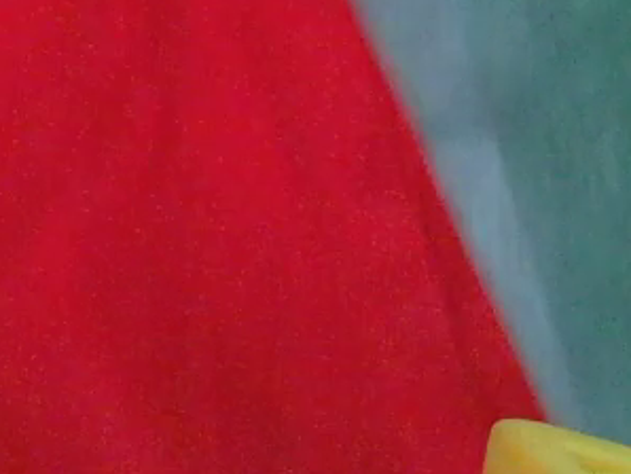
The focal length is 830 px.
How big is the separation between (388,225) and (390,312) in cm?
2.1

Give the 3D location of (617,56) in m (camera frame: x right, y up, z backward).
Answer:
(0.077, 0.047, -0.218)

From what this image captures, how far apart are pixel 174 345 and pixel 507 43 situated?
0.114 m

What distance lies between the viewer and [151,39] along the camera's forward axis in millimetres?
207

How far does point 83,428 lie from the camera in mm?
196

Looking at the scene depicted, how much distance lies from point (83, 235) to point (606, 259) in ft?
0.426

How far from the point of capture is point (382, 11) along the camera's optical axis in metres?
0.215

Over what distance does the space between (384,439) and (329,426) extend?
0.013 metres

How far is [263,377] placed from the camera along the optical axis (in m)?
0.201

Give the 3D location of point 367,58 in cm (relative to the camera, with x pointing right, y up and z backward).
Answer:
(1.3, 4.6, -20.9)

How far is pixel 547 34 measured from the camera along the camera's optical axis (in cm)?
21.8

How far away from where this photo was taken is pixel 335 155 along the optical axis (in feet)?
0.678

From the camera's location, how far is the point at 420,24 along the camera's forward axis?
0.708 feet

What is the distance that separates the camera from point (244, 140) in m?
0.207

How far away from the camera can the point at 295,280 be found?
0.669 ft

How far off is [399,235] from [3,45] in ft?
0.369

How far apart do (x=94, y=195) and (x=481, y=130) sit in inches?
3.92

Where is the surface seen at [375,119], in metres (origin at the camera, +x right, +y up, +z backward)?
(0.015, 0.030, -0.208)
